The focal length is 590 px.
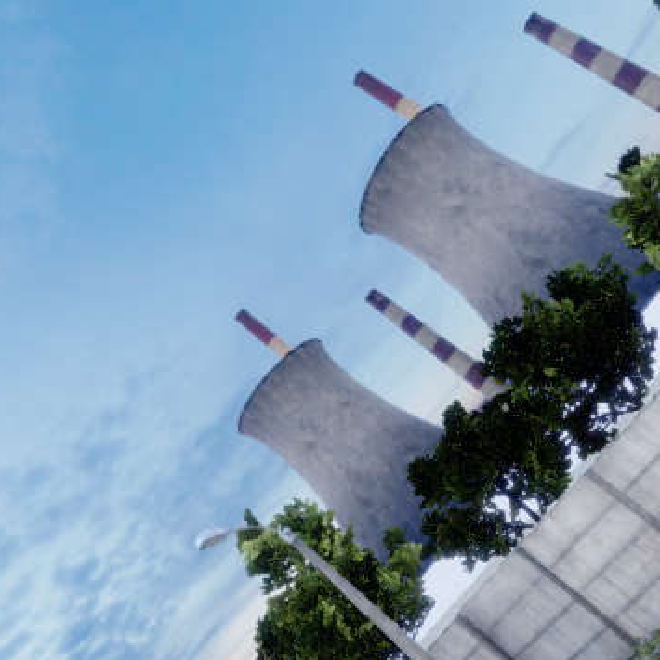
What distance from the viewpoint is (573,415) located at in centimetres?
1766

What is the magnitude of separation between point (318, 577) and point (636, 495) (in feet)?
40.6

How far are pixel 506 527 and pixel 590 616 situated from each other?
4.56 m

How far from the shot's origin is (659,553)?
1353 centimetres

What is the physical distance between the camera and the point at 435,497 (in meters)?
19.7

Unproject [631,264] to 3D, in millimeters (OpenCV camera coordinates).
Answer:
(39550, -8320, 75646)

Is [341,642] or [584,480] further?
[341,642]

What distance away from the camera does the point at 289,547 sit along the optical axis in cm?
2143

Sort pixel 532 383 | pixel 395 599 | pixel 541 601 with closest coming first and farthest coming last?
pixel 541 601 < pixel 532 383 < pixel 395 599

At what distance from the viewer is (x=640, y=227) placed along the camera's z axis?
17.0m

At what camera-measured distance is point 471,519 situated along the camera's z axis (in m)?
19.0

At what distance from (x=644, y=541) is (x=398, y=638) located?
22.8ft

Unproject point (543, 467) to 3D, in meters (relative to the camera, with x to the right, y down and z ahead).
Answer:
(6.83, 4.40, 18.36)

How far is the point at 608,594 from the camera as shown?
14266mm

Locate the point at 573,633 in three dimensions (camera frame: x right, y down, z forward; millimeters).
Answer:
(6353, 7880, 14884)

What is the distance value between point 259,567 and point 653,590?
13231 millimetres

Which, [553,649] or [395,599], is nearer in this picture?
[553,649]

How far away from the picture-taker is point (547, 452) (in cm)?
1721

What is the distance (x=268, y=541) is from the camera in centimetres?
2224

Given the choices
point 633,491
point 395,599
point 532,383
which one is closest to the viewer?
point 633,491

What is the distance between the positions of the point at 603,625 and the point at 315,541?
9769 mm

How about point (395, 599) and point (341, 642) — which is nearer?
point (341, 642)

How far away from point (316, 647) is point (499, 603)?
6501mm
